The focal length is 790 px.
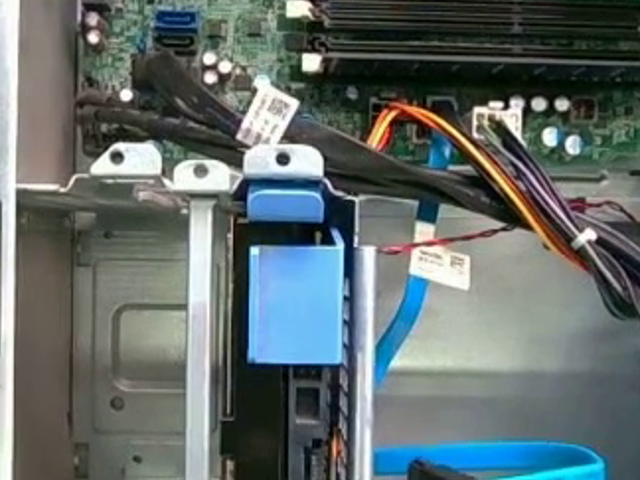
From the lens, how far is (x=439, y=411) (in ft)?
1.09

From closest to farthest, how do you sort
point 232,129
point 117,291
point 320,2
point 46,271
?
point 232,129 → point 46,271 → point 320,2 → point 117,291

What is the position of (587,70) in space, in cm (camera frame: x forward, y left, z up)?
(29.7, -9.9, 6.3)

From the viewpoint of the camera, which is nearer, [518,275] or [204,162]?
[204,162]

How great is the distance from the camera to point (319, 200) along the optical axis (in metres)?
0.17

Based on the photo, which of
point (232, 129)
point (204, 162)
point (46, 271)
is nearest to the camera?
point (204, 162)

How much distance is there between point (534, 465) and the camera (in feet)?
0.69

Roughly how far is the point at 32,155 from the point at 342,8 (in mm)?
131

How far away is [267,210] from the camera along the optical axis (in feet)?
0.55

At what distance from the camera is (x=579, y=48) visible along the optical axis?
31.4 cm

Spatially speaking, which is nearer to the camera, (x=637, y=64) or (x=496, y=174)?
(x=496, y=174)

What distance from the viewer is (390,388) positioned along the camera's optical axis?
332mm

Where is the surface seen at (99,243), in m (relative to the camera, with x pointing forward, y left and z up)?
(0.319, 0.091, -0.002)

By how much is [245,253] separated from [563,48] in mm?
194

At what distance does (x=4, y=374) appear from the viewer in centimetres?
15.7

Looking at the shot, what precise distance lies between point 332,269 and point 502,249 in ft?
0.59

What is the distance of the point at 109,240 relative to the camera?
319mm

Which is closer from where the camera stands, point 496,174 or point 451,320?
point 496,174

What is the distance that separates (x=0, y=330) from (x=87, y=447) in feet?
0.57

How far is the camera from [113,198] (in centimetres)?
20.5

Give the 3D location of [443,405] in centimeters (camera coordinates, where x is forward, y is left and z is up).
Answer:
(33.4, -5.2, -7.0)

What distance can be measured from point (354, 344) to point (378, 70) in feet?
0.48

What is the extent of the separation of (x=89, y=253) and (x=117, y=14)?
0.316ft
